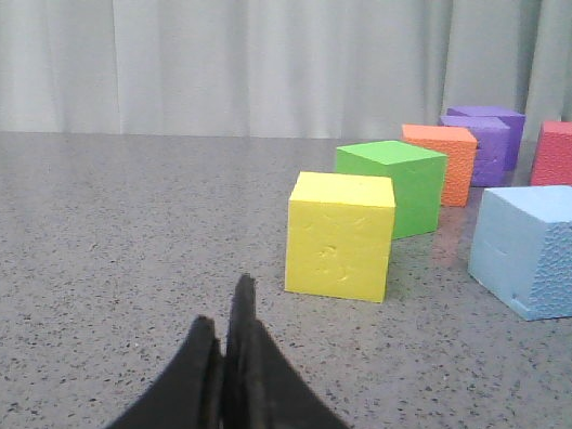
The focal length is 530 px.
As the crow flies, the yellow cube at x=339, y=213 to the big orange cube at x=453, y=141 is 21.1 centimetres.
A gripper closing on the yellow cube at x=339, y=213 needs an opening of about 5.8 centimetres.
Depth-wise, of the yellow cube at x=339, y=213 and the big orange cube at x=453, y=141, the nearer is the yellow cube.
